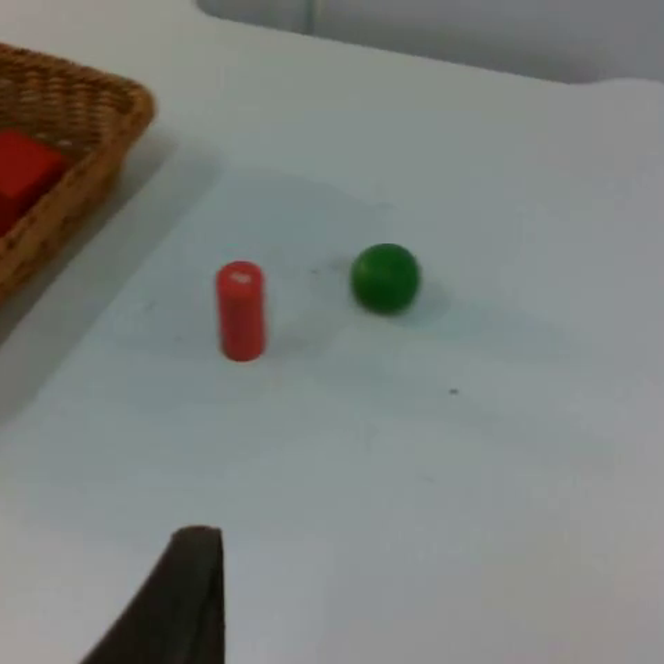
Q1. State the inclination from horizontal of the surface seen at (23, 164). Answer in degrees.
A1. 2 degrees

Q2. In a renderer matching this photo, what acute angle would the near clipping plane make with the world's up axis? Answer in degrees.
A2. 47 degrees

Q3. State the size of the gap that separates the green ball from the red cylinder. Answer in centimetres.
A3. 6cm

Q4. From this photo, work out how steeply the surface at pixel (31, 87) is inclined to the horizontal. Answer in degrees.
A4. 75 degrees

